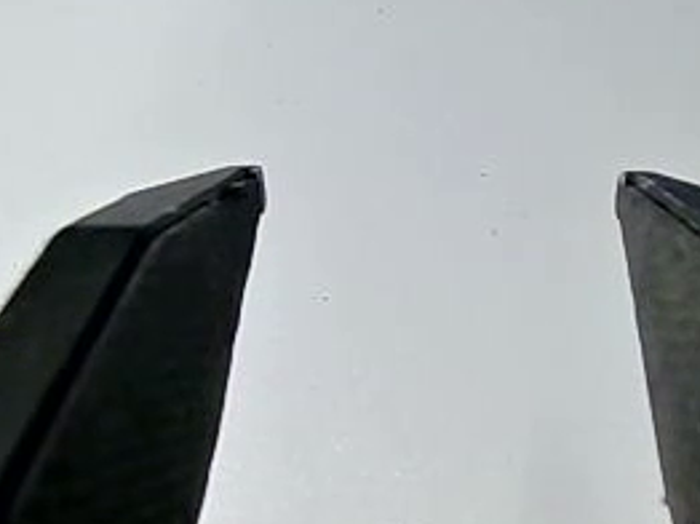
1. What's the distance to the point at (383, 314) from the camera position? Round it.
19 cm
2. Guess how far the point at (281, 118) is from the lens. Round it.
22 cm
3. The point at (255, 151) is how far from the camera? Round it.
22 cm
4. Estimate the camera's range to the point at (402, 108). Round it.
23 cm
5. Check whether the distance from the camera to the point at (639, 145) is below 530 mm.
yes
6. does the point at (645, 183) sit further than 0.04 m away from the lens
yes
